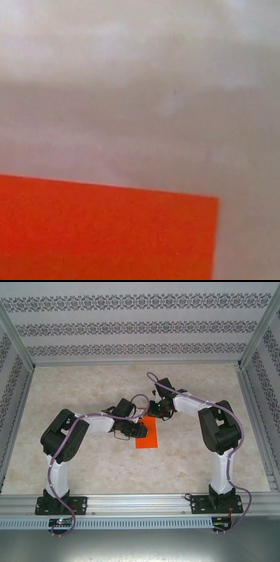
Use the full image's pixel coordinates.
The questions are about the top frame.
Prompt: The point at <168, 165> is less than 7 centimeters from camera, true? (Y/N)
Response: N

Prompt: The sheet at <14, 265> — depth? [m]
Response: about 0.093 meters

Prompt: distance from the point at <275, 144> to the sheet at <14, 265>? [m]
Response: about 0.054 meters

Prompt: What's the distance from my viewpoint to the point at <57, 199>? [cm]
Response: about 10.4 centimeters

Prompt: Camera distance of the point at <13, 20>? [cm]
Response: about 10.9 centimeters

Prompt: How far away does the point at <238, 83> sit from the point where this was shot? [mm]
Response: about 97 millimeters

